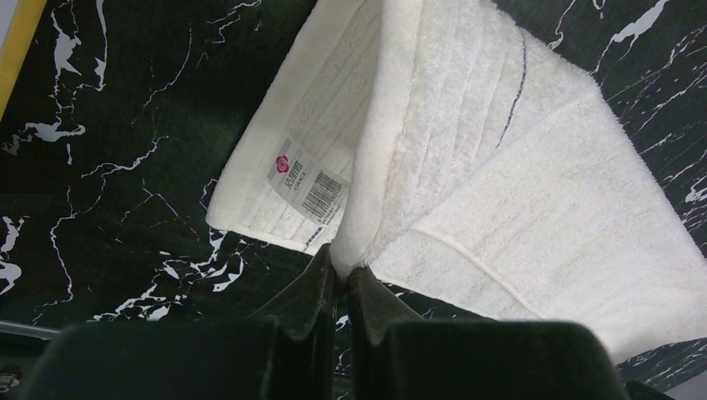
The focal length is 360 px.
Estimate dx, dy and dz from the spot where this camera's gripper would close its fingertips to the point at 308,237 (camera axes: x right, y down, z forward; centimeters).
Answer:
(-2.3, 0.3, 8.1)

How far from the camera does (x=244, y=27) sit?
0.151 metres

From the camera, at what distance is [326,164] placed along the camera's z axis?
19.9 centimetres

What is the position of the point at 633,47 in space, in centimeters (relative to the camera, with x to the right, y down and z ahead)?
(15.8, -8.7, 19.7)

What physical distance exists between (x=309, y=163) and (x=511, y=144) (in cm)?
12.1

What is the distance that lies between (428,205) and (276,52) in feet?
0.401

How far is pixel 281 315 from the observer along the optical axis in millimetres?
74

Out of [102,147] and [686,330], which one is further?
[686,330]

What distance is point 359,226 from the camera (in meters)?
0.138

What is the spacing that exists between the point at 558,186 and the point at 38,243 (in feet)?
1.045

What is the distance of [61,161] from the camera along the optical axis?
16.9cm

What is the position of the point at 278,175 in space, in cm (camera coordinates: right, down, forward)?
(-3.7, -1.5, 19.6)

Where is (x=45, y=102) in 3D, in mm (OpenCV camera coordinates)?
(-129, -43, 152)

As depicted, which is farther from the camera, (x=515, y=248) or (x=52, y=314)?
(x=515, y=248)

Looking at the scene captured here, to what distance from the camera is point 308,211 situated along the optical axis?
21.3 cm

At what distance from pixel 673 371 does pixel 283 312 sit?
0.786 metres

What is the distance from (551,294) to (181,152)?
0.328 metres

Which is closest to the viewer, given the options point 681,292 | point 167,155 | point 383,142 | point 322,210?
point 383,142

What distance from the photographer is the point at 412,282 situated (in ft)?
0.913

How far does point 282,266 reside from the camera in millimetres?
243

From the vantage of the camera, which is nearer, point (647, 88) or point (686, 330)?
point (647, 88)

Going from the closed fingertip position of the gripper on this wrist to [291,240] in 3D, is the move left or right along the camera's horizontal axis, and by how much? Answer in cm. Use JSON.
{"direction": "left", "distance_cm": 3.3}

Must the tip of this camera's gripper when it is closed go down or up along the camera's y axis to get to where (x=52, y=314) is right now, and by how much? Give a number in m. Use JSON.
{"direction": "down", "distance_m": 0.052}

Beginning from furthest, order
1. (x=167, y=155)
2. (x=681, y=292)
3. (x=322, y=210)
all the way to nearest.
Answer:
1. (x=681, y=292)
2. (x=322, y=210)
3. (x=167, y=155)

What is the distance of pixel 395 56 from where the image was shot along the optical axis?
150 mm

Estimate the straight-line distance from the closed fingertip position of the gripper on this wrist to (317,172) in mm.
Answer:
63
